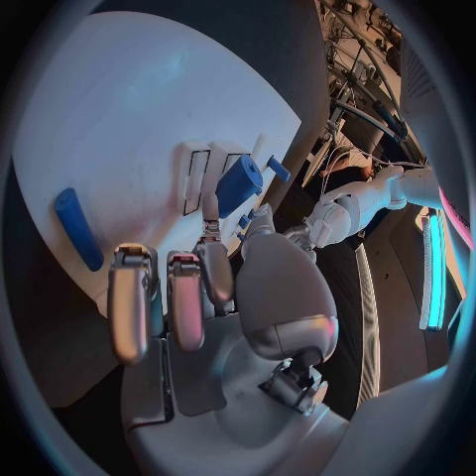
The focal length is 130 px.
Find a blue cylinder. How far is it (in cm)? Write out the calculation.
Position in the image: (243, 178)
Edges: (223, 175), (246, 198)
Size in the image = √((246 - 223)² + (198 - 175)²) = 33 px
Physical size ≈ 2.8 cm
Distance = focal length × physical size / size in the image = 130 × 2.8 / 33 = 11.0 cm
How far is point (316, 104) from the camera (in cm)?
24.8
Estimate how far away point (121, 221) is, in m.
0.082
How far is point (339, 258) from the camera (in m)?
1.691
